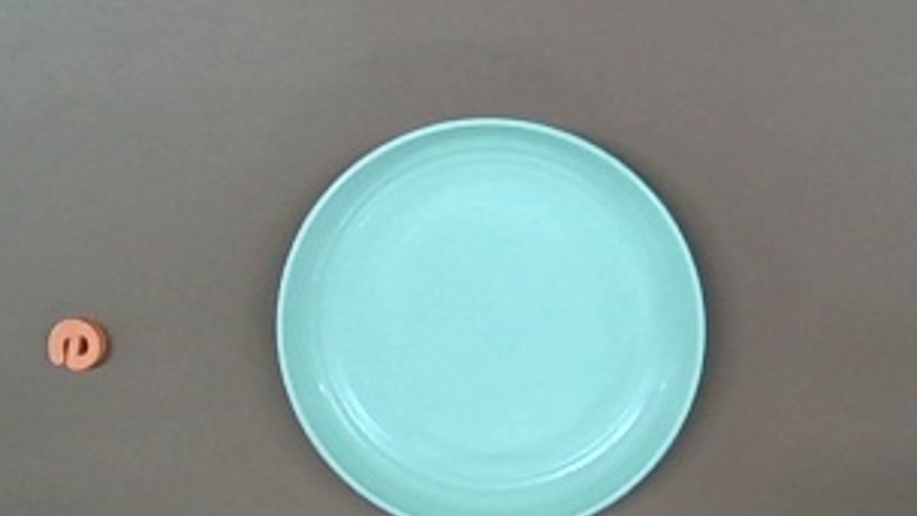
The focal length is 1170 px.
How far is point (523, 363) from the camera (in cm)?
56.4
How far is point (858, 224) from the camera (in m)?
0.554
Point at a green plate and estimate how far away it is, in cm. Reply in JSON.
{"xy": [490, 297], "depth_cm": 56.0}
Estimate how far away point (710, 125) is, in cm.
55.0
